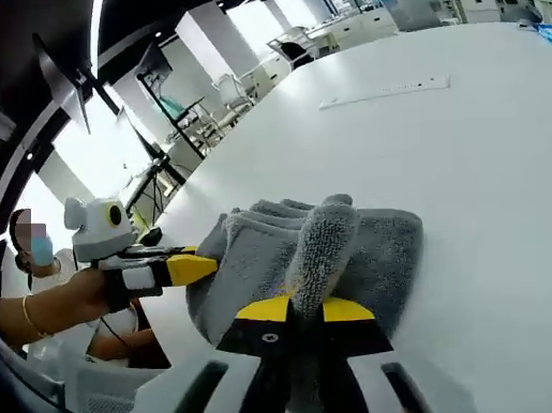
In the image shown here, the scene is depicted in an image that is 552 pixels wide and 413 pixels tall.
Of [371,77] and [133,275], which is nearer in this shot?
[133,275]

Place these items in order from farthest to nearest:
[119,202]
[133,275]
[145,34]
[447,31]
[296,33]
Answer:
[145,34] > [296,33] > [447,31] > [119,202] > [133,275]

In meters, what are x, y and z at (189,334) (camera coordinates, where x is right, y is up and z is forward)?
(-0.127, -0.180, 0.267)

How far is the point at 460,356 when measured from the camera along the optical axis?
91mm

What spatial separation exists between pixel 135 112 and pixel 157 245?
4.573 metres

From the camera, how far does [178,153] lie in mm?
2141

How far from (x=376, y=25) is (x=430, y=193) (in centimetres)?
258.6

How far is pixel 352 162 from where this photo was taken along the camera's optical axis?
29.7 cm

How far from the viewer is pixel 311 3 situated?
4.460 m

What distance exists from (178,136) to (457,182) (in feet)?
8.226

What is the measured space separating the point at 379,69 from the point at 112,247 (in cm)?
66.0

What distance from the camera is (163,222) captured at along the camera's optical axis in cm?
62.7

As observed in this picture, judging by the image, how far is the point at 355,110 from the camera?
0.387 metres

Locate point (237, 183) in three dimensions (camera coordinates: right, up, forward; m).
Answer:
(-0.081, 0.048, 0.469)

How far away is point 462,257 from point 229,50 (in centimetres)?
474.9

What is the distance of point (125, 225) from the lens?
9.34 inches

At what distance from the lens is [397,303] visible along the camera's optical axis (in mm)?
141

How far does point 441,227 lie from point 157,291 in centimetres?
27.9

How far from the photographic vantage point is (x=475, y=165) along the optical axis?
169 mm

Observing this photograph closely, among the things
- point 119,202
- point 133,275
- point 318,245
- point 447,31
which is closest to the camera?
point 318,245

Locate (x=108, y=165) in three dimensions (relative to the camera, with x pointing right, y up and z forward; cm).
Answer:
(-332.9, 75.4, 353.1)

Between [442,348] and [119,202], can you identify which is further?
[119,202]

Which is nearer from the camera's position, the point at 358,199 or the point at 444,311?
the point at 444,311
